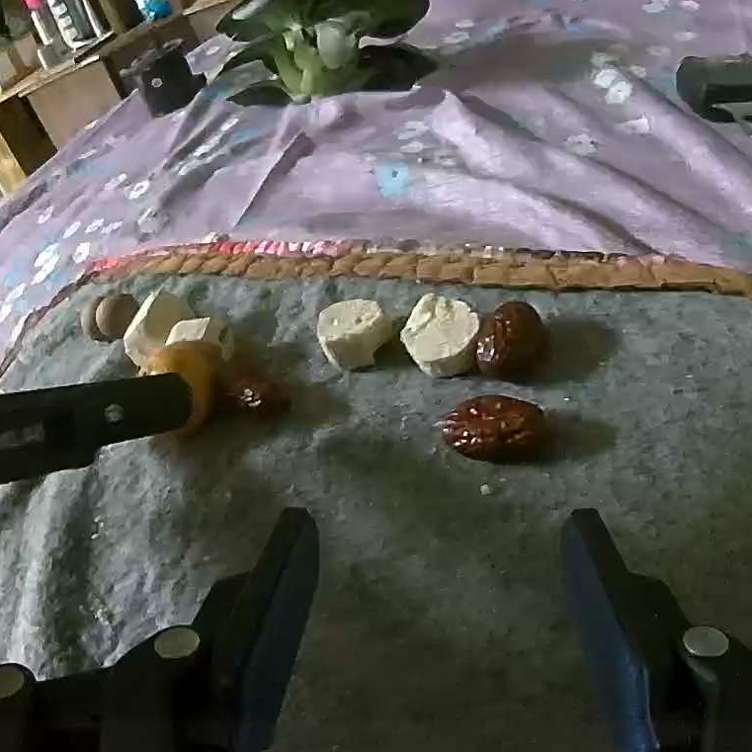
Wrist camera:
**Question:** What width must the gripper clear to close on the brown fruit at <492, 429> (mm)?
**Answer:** 19 millimeters

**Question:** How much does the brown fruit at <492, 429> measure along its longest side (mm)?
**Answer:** 31 millimeters

